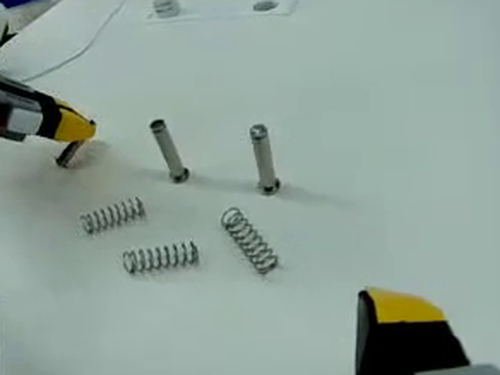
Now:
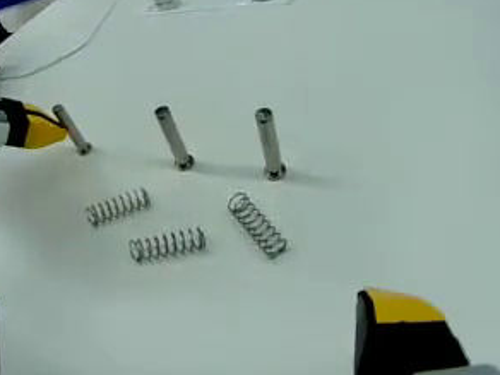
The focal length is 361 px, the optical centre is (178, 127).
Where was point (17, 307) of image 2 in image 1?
[15, 312]
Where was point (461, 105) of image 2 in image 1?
[458, 121]
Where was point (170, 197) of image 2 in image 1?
[164, 209]
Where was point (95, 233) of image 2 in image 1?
[89, 242]
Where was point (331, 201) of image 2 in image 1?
[324, 217]
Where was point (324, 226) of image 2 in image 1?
[316, 243]
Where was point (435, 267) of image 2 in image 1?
[426, 287]
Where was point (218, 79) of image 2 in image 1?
[215, 90]
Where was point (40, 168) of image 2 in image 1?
[37, 176]
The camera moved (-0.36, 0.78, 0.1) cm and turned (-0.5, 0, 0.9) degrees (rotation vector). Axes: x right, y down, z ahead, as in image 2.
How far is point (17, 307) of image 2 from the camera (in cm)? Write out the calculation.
Same point in image 1: (15, 312)
Lens distortion: too large to triangulate
Depth by eye ≈ 23.4 cm
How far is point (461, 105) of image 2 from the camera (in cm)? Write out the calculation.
Same point in image 1: (458, 121)
Lens distortion: too large to triangulate
Depth by eye ≈ 23.8 cm
